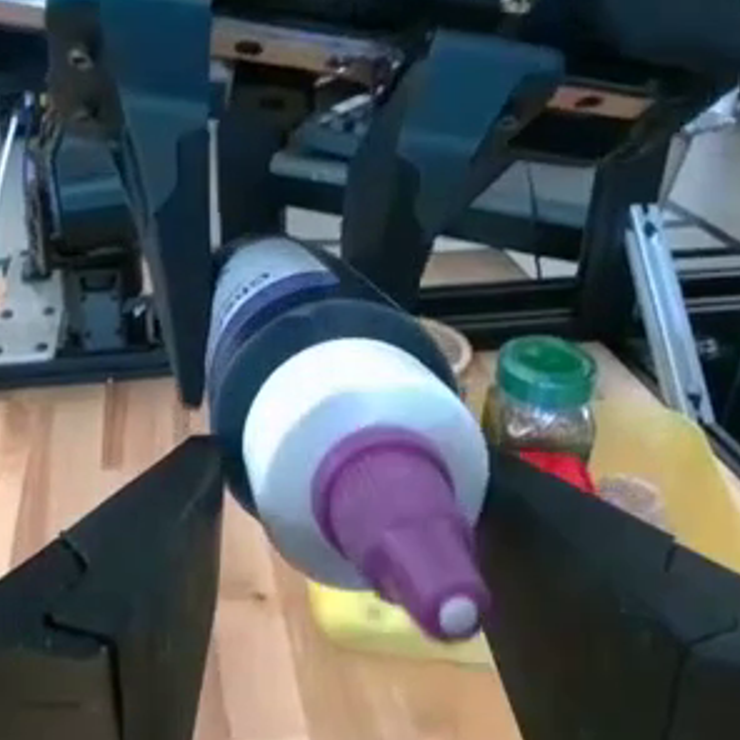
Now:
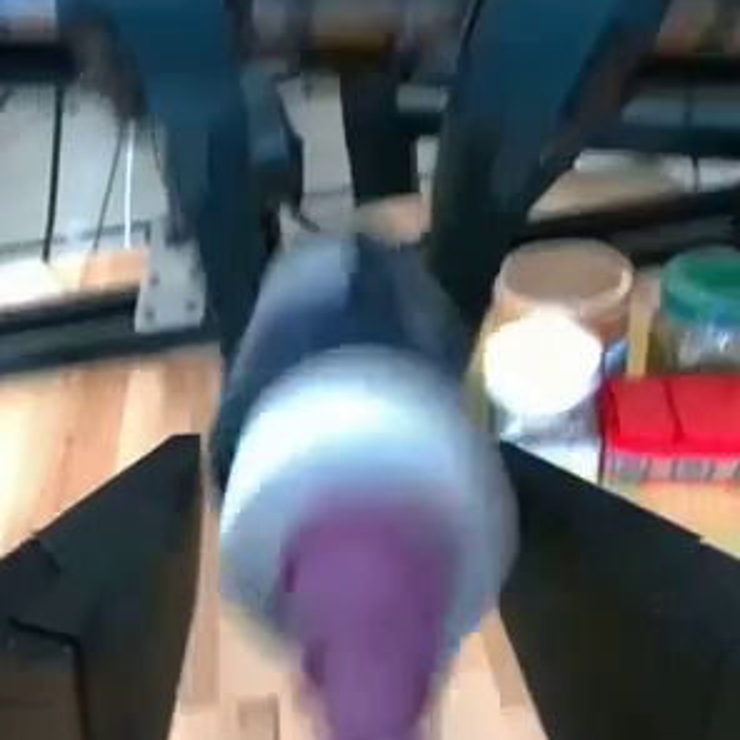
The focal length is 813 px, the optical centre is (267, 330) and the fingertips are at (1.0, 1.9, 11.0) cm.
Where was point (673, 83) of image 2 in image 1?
[540, 158]
